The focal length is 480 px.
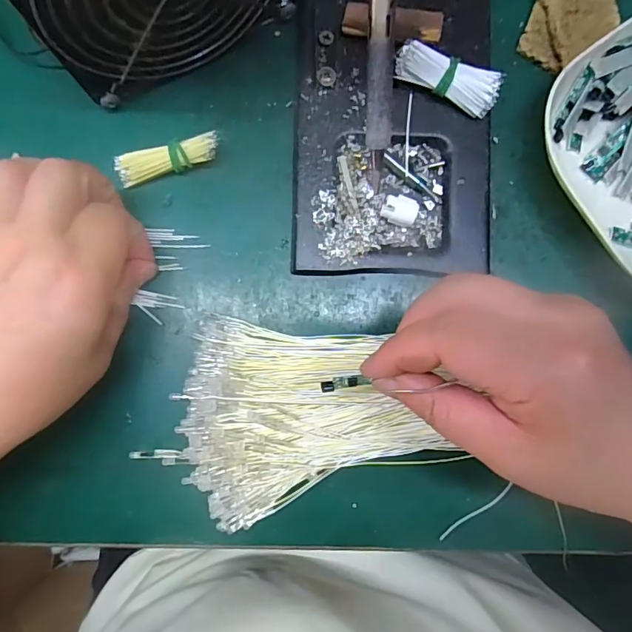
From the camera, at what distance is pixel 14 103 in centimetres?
25.0

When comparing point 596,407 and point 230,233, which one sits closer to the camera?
point 596,407

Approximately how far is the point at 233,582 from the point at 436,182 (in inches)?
9.17

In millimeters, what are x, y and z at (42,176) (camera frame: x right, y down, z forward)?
(-114, -58, 199)

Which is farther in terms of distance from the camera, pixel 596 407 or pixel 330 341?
pixel 330 341

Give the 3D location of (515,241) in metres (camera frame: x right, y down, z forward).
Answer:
(0.107, -0.040, 0.256)

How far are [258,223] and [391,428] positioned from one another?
0.411 ft

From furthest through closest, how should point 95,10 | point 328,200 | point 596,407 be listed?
point 328,200
point 95,10
point 596,407

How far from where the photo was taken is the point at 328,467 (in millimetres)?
242

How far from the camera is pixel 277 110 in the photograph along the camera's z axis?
254mm

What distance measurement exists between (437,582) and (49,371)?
0.675 feet

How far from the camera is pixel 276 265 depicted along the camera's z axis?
0.251m

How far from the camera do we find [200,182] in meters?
0.251

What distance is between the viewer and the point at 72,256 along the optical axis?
0.189 metres

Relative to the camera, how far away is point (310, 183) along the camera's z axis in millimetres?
241

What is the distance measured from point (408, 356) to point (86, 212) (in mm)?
145

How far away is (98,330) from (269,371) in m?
0.081

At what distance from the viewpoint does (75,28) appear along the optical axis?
190mm

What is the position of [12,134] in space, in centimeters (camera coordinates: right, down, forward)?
(-15.9, -9.5, 25.0)

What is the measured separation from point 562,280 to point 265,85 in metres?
0.190

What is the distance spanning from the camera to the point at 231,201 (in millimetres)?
252

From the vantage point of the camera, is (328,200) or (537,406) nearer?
(537,406)

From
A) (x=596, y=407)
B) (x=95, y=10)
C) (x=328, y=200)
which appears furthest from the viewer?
(x=328, y=200)
